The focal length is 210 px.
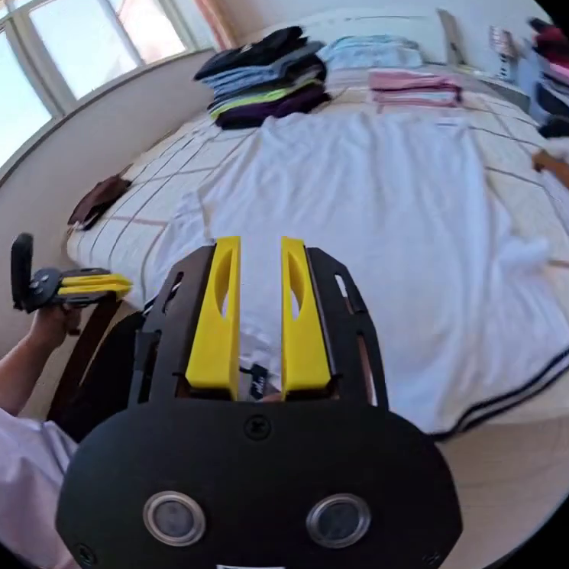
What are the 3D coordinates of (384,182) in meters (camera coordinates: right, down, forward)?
(0.154, -0.149, 0.283)

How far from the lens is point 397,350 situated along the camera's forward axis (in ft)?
0.64

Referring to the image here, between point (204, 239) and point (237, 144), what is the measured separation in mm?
409

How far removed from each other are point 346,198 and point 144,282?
0.40m

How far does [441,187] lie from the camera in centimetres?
25.0

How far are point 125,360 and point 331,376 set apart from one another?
39.5 cm

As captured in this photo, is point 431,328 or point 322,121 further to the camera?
point 322,121

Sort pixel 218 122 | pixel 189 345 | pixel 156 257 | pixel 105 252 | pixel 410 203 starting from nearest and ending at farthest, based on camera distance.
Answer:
pixel 189 345, pixel 410 203, pixel 156 257, pixel 105 252, pixel 218 122

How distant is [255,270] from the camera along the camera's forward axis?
27.6 centimetres

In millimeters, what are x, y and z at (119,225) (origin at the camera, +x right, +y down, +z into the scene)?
(-484, -167, 496)

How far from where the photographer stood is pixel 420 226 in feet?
0.75

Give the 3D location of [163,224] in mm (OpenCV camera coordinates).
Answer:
(-260, -126, 403)

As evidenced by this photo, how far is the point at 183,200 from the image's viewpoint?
0.37 meters

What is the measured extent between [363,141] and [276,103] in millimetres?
380

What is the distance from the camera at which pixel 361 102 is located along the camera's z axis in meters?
0.53

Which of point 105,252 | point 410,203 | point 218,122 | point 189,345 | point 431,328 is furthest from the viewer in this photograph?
point 218,122

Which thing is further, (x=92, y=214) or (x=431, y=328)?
(x=92, y=214)

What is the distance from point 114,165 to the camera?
92.8 cm

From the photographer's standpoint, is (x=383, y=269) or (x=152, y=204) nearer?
(x=383, y=269)

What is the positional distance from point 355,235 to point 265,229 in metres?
0.13

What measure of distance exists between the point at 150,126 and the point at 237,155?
3.867 feet

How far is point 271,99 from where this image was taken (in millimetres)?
531

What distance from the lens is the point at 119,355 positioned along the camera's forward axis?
1.011 feet
